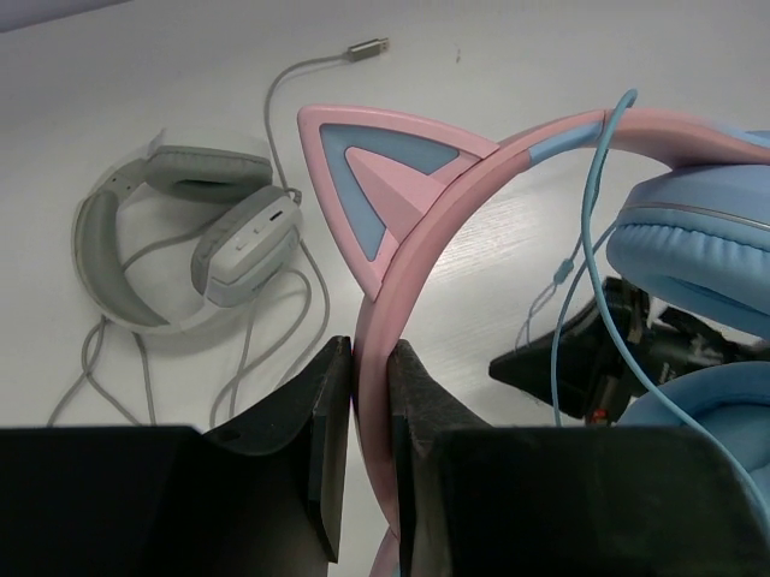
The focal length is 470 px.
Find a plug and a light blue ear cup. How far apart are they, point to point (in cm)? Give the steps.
Plug: at (369, 48), depth ~ 52.1 cm
Light blue ear cup: at (691, 239), depth ~ 13.8 cm
Gap across the image ~ 28.1 cm
Depth gap = 52.1 - 13.8 = 38.3 cm
Straight-line distance = sqrt(gap across the image**2 + depth gap**2) = sqrt(28.1**2 + 38.3**2) = 47.5 cm
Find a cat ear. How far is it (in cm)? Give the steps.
Position in the image: (380, 165)
Edge pixels: (300, 113), (424, 214)
Apparent span = sqrt((424 - 300)**2 + (214 - 113)**2) = 160 px
Physical span ~ 4.0 cm
Distance from the camera = focal length * physical span / apparent span = 470 * 4.0 / 160 = 11.8 cm
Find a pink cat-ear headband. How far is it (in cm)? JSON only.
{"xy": [400, 179], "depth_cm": 12.0}
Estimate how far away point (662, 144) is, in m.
0.14
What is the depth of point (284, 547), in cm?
6.5
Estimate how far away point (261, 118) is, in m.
0.51
